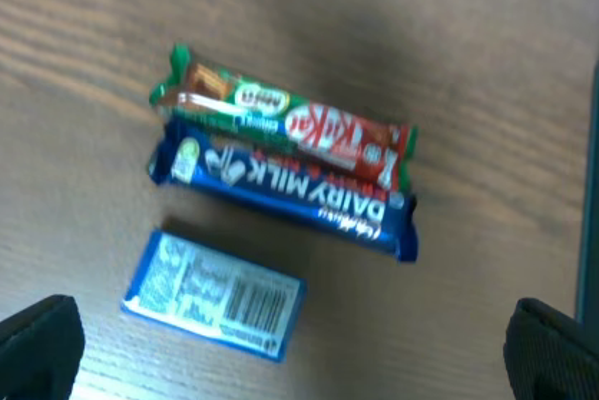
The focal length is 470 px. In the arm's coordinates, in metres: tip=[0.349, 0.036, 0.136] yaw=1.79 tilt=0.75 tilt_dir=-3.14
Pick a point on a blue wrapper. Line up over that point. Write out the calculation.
Blue wrapper: pixel (275, 184)
Spot straight below the gripper: (234, 303)
Offset right in the picture ≈ 0.019 m
Offset up in the picture ≈ 0.057 m
Picture right, in the arm's axes = (cos(yaw), sin(yaw)) = (cos(1.79), sin(1.79)) = (-0.217, 0.976)
Picture up, in the arm's axes = (-sin(yaw), cos(yaw)) = (-0.976, -0.217)
Move = offset right · picture right + offset up · picture up = 0.019 · (-0.217, 0.976) + 0.057 · (-0.976, -0.217) = (-0.060, 0.006) m
Goal = tip + move = (0.349, 0.036) + (-0.060, 0.006) = (0.289, 0.042) m
Distance to move = √((-0.060)² + 0.006²) = 0.060 m
Lined up before the move (within 0.02 m)? 0.060 ≥ 0.02, so no
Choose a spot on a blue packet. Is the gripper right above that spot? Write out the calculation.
Blue packet: pixel (198, 291)
Spot straight below the gripper: (234, 303)
Offset right in the picture ≈ -0.016 m
Offset up in the picture ≈ 0.005 m
Picture right, in the arm's axes = (cos(yaw), sin(yaw)) = (cos(1.79), sin(1.79)) = (-0.217, 0.976)
Picture up, in the arm's axes = (-sin(yaw), cos(yaw)) = (-0.976, -0.217)
Move = offset right · picture right + offset up · picture up = -0.016 · (-0.217, 0.976) + 0.005 · (-0.976, -0.217) = (-0.001, -0.017) m
Goal = tip + move = (0.349, 0.036) + (-0.001, -0.017) = (0.348, 0.019) m
Distance to move = √((-0.001)² + (-0.017)²) = 0.017 m
Lined up (within 0.02 m)? 0.017 < 0.02, so yes
